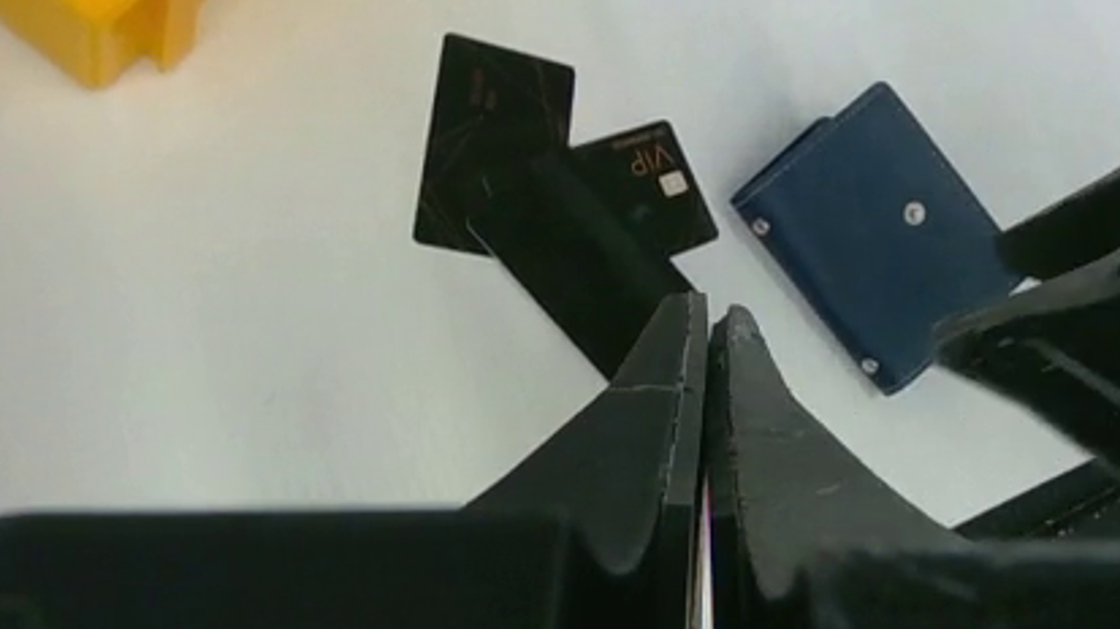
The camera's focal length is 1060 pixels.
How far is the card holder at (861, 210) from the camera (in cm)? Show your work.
Real size ≈ 8.0 cm
Edges: (807, 296), (958, 177)
Size in the image = √((958 - 807)² + (296 - 177)²) = 192 px
Depth = focal length · real size / size in the image = 1060 · 8.0 / 192 = 44.2 cm
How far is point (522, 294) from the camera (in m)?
0.382
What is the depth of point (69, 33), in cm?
30.2
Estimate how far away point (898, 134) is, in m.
0.434
